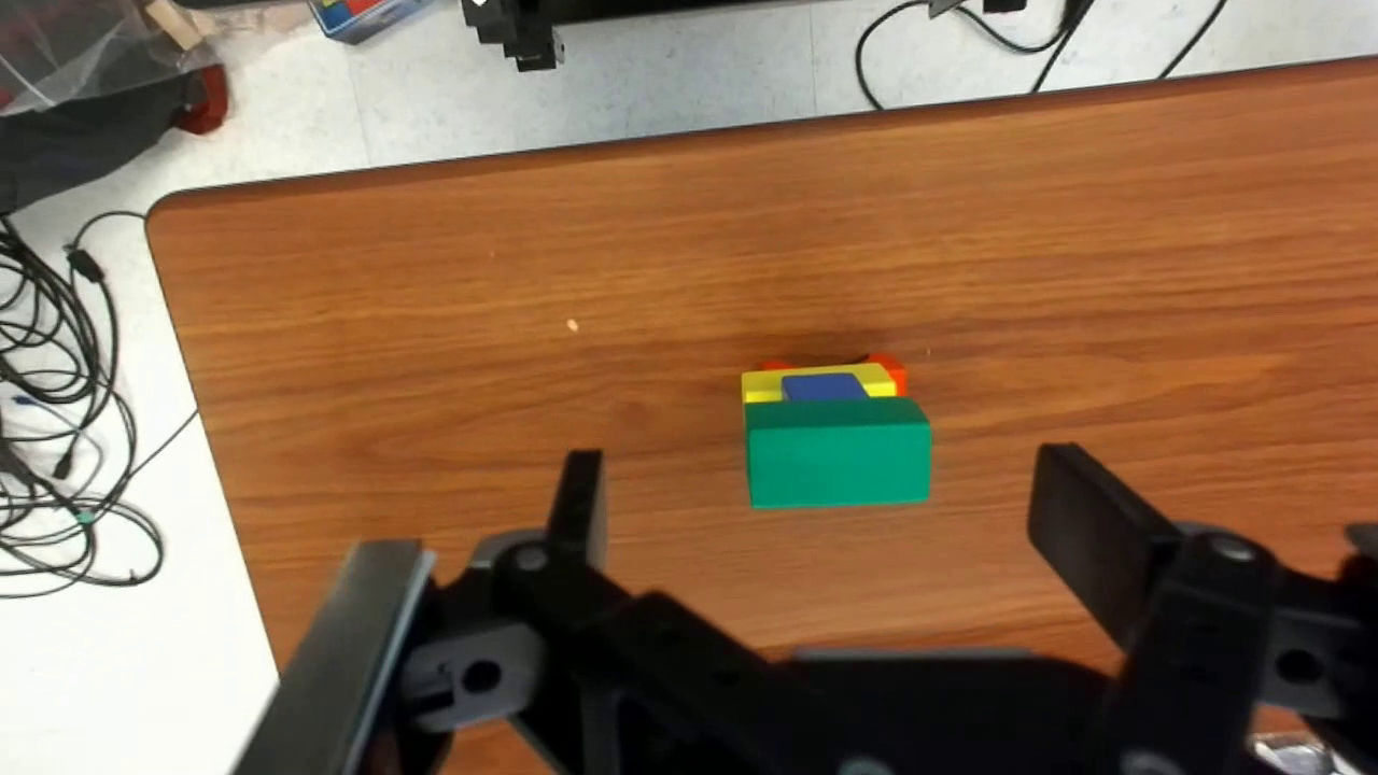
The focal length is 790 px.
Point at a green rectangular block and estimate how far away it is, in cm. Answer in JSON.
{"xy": [840, 453], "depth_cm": 26.5}
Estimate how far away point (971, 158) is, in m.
0.36
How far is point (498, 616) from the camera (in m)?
0.11
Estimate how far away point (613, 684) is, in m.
0.09
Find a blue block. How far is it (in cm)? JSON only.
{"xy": [811, 385], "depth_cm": 31.4}
